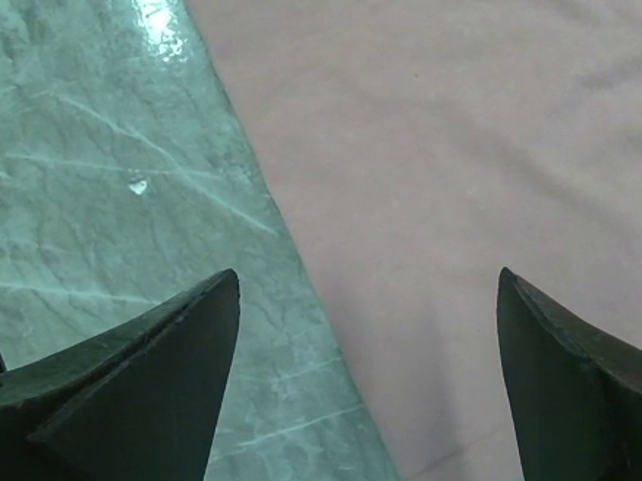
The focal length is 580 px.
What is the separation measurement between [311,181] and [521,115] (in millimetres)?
86

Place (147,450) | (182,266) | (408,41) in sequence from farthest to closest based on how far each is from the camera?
(182,266) > (408,41) > (147,450)

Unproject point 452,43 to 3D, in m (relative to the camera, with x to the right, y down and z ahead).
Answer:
(0.050, -0.076, 0.214)

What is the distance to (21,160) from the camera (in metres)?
0.23

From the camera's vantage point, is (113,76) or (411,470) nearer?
(113,76)

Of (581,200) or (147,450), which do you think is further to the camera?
(581,200)

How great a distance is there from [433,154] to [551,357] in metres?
0.14

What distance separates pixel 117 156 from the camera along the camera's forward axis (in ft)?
0.75

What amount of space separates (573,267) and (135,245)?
0.18 metres

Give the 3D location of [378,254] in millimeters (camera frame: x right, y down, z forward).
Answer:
(24, 6, 231)

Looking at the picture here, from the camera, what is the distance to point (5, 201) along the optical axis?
233mm

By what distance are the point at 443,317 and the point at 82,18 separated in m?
0.18

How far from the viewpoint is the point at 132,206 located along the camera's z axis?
0.760ft

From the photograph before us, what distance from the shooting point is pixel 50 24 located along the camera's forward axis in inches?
8.63

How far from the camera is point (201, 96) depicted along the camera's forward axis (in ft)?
0.73

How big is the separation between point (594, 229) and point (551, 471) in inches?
6.15

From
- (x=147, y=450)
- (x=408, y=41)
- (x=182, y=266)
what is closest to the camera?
(x=147, y=450)

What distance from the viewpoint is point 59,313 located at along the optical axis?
24.2cm

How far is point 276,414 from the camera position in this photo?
24.7cm

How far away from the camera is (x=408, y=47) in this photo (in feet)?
0.70

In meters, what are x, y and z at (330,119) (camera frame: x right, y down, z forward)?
(0.004, -0.047, 0.221)

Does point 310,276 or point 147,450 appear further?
point 310,276

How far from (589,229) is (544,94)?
58 mm
